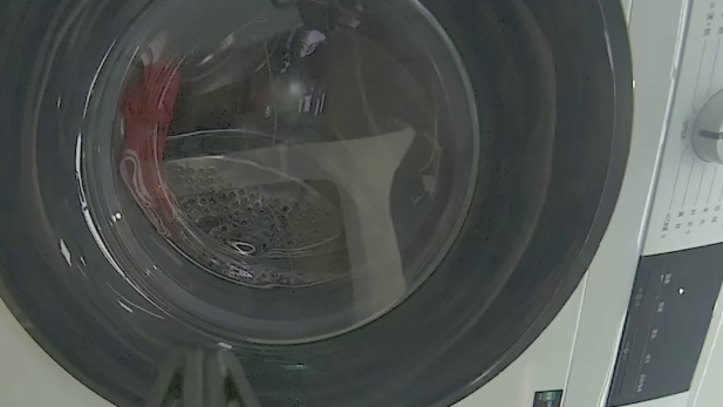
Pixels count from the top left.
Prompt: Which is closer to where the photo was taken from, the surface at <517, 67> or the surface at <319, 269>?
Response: The surface at <517, 67>.

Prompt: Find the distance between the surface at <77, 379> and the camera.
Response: 0.414 m.

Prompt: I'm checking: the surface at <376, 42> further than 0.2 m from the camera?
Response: Yes.

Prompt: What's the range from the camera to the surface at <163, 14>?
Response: 0.412 m.

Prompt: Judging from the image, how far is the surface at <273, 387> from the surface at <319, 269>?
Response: 0.110 m.

